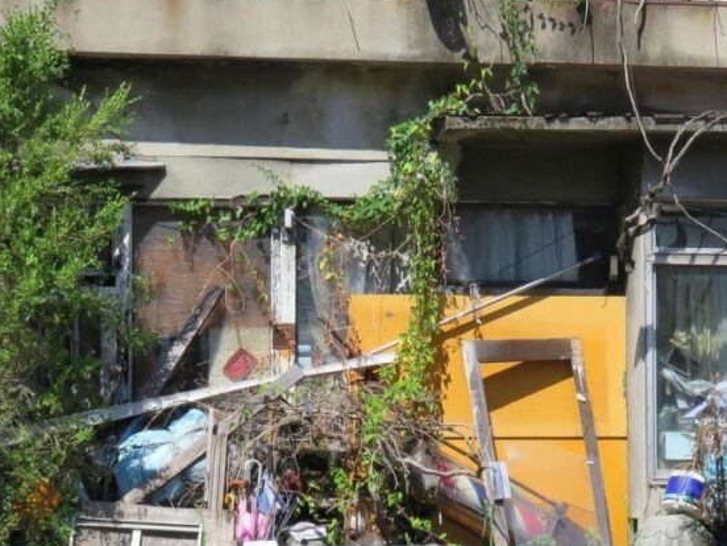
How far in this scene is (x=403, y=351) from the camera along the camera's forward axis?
12302 millimetres

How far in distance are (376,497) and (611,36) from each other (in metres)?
4.50

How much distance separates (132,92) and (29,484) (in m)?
3.65

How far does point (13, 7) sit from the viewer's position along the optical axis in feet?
39.5

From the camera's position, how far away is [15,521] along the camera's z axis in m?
10.7

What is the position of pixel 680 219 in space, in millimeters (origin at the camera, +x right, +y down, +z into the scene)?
(2791, -469, 12578)

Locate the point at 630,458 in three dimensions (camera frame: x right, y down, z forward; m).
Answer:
(2.35, 1.63, 12.68)

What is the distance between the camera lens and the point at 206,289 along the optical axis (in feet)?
41.0

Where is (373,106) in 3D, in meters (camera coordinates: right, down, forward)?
(0.09, -1.48, 12.73)

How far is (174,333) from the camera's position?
1246 cm

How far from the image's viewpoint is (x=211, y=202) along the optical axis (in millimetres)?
12507

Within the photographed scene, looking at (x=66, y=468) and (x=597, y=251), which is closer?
(x=66, y=468)

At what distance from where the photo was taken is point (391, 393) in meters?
11.9

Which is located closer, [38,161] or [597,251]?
[38,161]

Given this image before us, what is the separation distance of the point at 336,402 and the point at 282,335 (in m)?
1.02

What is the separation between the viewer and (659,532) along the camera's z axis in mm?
11195

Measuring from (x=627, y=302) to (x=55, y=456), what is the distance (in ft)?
16.9

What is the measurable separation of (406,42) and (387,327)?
247 cm

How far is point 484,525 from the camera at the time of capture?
1185cm

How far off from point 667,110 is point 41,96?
5.47 metres
